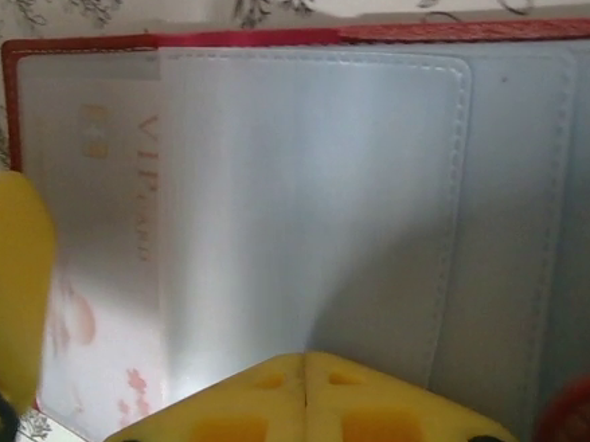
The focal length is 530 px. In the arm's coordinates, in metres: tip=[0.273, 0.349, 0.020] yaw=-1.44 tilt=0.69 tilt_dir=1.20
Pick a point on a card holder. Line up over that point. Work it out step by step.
Card holder: at (311, 179)
Spot straight below the gripper: (309, 375)
Gap right in the image ~ 0.001 m
Gap up in the image ~ 0.035 m
Image right, in the arm's axes = (cos(yaw), sin(yaw)) = (cos(-1.44), sin(-1.44)) = (0.130, -0.991)
Image up, in the arm's axes = (-sin(yaw), cos(yaw)) = (0.991, 0.130)
Move = gap right * image right + gap up * image up = 0.001 * (0.130, -0.991) + 0.035 * (0.991, 0.130) = (0.035, 0.004) m
Target = tip + move = (0.273, 0.349) + (0.035, 0.004) = (0.308, 0.353) m
Length of the move = sqrt(0.035**2 + 0.004**2) = 0.035 m
Lined up to begin with (within 0.02 m)? 0.035 >= 0.02, so no
